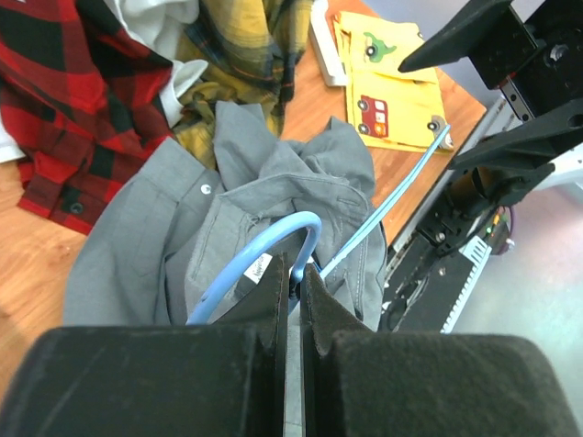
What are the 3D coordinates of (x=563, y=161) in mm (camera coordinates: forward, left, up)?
(434, -336, 71)

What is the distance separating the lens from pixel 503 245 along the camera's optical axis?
0.56 m

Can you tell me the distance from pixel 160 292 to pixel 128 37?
0.25 metres

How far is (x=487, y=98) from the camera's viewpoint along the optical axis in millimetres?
740

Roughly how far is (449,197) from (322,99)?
0.25m

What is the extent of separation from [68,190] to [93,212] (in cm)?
3.4

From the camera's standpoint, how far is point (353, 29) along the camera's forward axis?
644 millimetres

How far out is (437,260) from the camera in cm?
51.3

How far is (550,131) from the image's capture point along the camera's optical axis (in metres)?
0.23

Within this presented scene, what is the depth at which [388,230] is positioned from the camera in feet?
1.68

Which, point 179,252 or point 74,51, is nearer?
point 74,51

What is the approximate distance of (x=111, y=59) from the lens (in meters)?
0.36

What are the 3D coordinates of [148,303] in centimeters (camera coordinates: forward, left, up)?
(36.1, 14.4, -8.6)

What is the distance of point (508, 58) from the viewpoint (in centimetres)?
28.3

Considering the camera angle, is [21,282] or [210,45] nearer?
[21,282]

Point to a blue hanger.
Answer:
(259, 239)

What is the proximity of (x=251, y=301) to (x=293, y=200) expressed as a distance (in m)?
0.23

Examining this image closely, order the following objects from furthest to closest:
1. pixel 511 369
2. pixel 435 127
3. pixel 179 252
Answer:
pixel 435 127
pixel 179 252
pixel 511 369
